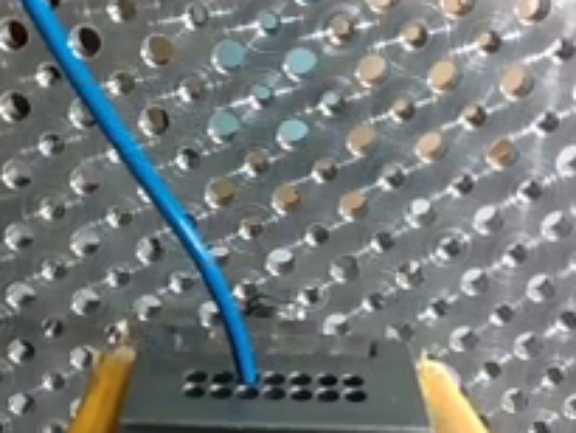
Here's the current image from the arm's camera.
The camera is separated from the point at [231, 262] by 10 inches.
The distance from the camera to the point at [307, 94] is 10 inches.
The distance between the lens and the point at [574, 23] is 9 inches.
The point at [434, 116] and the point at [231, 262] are 3 inches apart.
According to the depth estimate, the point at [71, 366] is 11 inches from the camera.
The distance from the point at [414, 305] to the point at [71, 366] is 4 inches.
